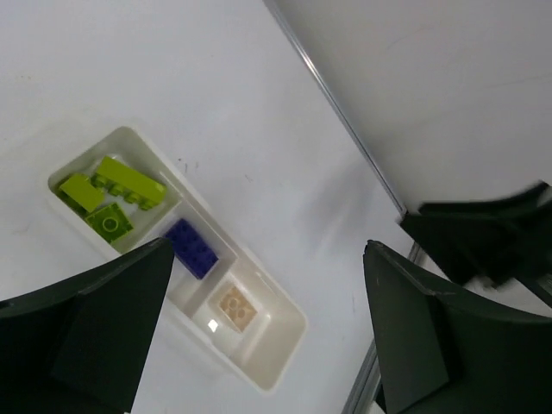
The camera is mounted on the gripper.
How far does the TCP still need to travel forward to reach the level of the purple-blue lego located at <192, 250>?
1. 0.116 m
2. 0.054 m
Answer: 1.
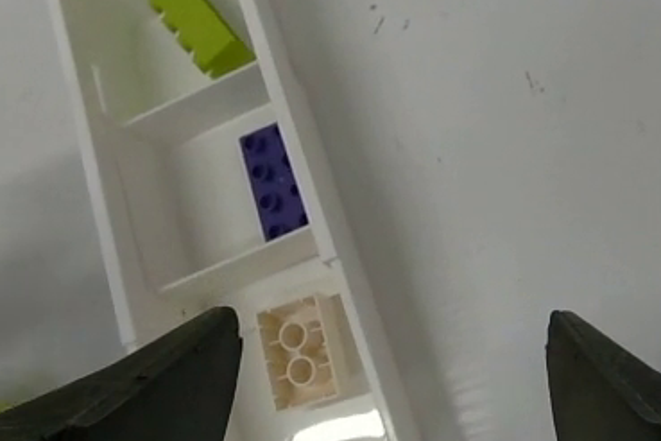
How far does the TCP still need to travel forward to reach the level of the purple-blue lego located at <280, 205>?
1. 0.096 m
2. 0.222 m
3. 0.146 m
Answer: 3.
